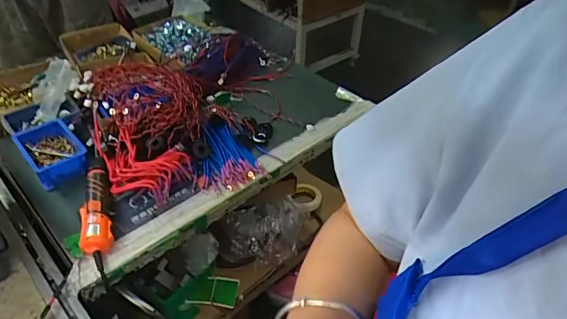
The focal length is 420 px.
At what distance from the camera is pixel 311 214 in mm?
1263

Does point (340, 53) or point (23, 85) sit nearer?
point (23, 85)

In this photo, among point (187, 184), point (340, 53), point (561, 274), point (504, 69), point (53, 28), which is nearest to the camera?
point (561, 274)

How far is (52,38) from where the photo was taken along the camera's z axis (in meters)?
1.577

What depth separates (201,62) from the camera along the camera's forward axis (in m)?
1.110

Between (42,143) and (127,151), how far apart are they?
0.623ft

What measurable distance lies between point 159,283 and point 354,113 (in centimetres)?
64.1

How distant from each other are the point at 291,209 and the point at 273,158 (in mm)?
382

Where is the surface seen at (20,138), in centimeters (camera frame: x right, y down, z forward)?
(-54.2, -4.3, 86.5)

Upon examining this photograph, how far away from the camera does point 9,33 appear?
5.121 feet

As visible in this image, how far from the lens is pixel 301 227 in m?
1.228

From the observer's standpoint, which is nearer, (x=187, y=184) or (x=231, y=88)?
(x=187, y=184)

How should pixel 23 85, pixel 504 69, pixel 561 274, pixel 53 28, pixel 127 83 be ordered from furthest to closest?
pixel 53 28 > pixel 23 85 > pixel 127 83 > pixel 504 69 > pixel 561 274

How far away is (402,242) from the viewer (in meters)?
0.308

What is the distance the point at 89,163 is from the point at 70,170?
39 millimetres

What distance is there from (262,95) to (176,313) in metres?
0.592

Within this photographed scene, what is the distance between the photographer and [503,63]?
0.204 meters

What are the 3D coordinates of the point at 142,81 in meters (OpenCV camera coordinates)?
(-0.322, -0.178, 0.963)

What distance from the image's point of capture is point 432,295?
0.221 m

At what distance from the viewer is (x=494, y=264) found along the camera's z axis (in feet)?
0.612

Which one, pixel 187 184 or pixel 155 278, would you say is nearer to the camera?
pixel 187 184

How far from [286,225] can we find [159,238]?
53.4 centimetres

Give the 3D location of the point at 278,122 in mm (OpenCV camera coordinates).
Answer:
(-11, -89, 1007)
